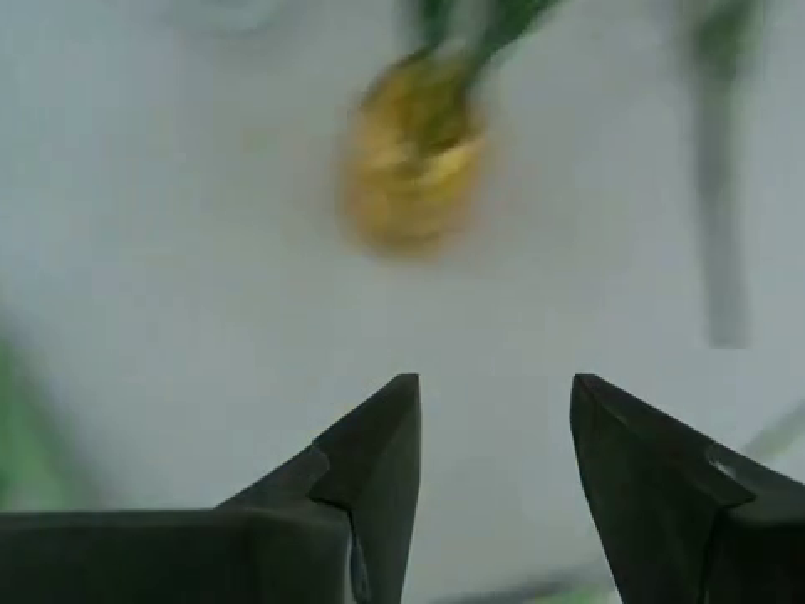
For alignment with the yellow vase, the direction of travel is left.
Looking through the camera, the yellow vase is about 0.285 metres away.
